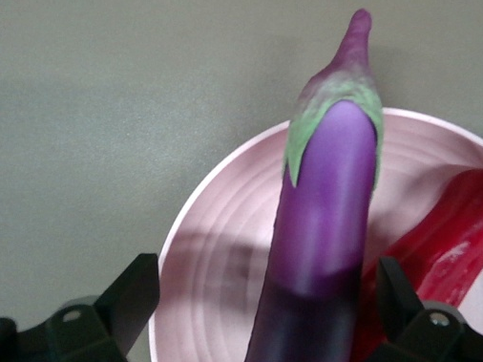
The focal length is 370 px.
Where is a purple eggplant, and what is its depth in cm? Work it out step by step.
Pixel: (305, 312)
Edge pixels: (282, 182), (371, 198)
Apparent size = √((371 - 282)² + (198 - 182)²) = 90 px
Actual size ≈ 3.3 cm
Distance = focal length × actual size / apparent size = 370 × 3.3 / 90 = 13.6 cm
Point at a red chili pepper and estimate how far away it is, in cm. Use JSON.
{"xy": [442, 255], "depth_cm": 14.9}
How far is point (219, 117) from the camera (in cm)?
19.8
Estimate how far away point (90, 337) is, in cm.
9.1
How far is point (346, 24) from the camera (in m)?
0.198
